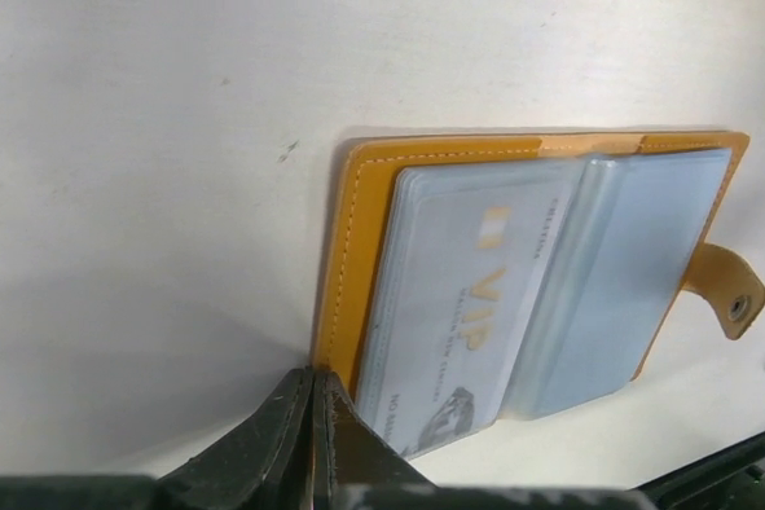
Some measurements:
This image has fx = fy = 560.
Suppose the tan-orange wallet is rotated so it points at the silvery VIP credit card at (478, 212). Does it then point left or right in the camera's view?
Answer: left
Which arrow key, left or right, moves a cursor on this image from the silvery VIP credit card at (478, 212) toward the tan-orange wallet?
Answer: right
